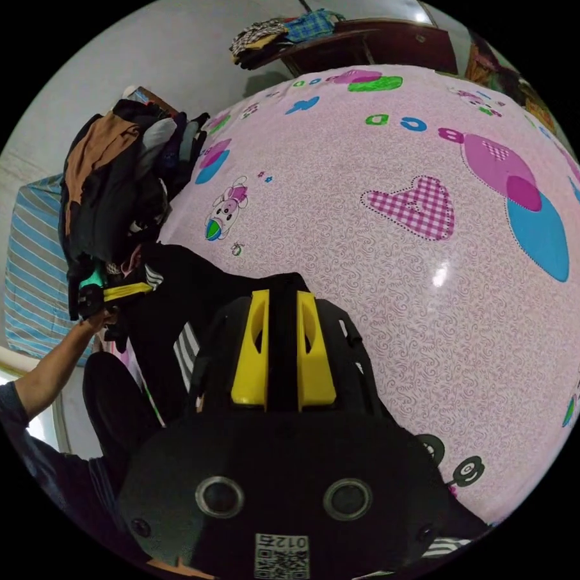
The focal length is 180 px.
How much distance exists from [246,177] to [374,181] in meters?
0.224

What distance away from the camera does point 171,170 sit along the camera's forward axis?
1.331ft

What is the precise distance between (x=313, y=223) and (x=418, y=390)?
7.47 inches

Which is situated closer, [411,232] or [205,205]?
[411,232]

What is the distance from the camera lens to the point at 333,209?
7.22 inches

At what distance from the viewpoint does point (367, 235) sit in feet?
0.524

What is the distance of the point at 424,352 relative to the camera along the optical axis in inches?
4.58

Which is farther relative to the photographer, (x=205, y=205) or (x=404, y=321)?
(x=205, y=205)

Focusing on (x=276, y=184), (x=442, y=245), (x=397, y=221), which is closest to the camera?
(x=442, y=245)

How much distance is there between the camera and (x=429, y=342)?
0.382 ft

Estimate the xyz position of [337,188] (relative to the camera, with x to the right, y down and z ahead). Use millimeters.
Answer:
(55, -117, 187)

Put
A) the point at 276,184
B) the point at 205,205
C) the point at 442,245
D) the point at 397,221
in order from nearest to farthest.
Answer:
the point at 442,245 → the point at 397,221 → the point at 276,184 → the point at 205,205

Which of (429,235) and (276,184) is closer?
(429,235)

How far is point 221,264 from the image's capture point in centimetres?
25.1

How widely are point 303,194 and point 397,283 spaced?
15.3 centimetres

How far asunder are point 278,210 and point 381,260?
14.2cm

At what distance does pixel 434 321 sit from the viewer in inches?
4.63

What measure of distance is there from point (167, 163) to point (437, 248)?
0.668 meters

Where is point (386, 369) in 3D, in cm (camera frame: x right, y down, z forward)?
(7.9, 6.4, 12.8)

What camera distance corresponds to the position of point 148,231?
41.5 cm

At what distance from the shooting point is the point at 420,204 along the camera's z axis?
139mm

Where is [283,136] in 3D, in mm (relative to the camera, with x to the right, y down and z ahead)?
(-10, -289, 269)

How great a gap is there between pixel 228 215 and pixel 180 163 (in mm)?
381
